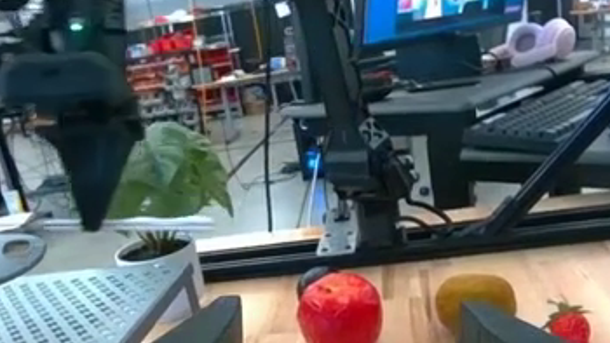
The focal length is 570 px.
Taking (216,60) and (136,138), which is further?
(216,60)

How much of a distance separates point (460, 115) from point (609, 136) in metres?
0.22

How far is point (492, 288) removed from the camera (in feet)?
1.66

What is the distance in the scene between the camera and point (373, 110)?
1051mm

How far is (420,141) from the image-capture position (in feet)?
3.34

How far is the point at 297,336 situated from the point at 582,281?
1.003 ft

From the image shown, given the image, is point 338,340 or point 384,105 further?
point 384,105

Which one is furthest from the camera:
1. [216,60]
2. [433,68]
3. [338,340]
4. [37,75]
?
[216,60]

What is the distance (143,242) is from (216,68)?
434.1cm

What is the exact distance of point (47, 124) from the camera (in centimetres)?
35.7

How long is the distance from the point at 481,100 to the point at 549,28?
15.82 inches

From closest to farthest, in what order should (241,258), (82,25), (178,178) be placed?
(82,25)
(178,178)
(241,258)

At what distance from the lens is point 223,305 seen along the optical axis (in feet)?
0.33

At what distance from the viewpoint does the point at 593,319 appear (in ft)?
1.68

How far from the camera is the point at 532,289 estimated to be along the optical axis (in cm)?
58.3

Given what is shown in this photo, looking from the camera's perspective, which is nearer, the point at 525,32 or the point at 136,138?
the point at 136,138

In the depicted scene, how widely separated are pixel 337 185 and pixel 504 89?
50.4 centimetres

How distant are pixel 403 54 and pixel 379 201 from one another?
0.60m

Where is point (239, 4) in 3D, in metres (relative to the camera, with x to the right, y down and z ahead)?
(-0.535, -1.353, 4.732)

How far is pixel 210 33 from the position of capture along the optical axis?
4.79 metres

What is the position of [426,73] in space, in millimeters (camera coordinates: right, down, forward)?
(258, -206, 1234)

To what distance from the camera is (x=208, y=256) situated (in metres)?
0.79

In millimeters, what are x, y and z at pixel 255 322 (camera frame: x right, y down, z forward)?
(-55, 168, 613)
